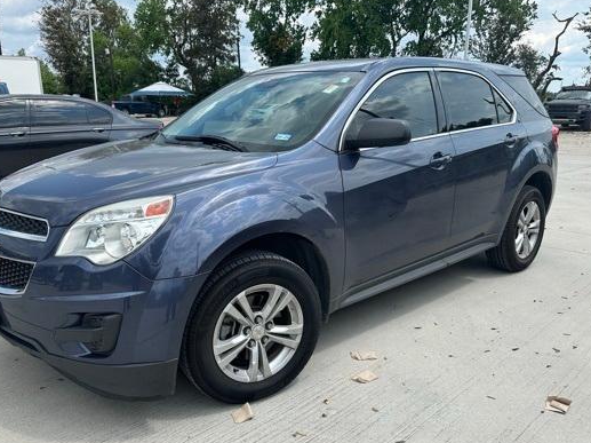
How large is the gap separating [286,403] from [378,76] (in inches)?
81.9

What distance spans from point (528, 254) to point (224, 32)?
48.3 metres

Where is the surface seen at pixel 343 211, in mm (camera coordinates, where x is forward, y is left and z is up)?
(3205, -267, 57)

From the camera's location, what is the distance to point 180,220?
2537mm

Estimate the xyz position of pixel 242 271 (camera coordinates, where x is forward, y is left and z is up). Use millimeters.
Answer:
(2696, 250, -239)

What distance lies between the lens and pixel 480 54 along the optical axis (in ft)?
128

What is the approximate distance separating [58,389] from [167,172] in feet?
4.37

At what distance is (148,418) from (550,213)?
6555 millimetres

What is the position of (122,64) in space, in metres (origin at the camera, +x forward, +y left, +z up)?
(60.29, 18.23, 16.52)

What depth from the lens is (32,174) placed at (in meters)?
3.09

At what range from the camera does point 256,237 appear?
110 inches

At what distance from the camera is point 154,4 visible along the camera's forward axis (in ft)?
167

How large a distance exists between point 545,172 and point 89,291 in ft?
13.6

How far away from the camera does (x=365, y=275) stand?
3.47 metres

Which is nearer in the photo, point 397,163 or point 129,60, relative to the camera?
point 397,163

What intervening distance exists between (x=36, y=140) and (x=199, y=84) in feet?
144

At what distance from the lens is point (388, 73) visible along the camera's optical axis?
3741 millimetres

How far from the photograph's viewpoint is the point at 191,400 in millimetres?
2955

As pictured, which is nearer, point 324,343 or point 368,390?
point 368,390

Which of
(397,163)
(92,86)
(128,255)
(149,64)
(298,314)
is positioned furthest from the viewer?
(149,64)

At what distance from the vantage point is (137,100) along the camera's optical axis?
166 feet

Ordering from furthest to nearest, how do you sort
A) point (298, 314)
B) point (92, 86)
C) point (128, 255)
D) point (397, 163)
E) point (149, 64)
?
point (149, 64)
point (92, 86)
point (397, 163)
point (298, 314)
point (128, 255)
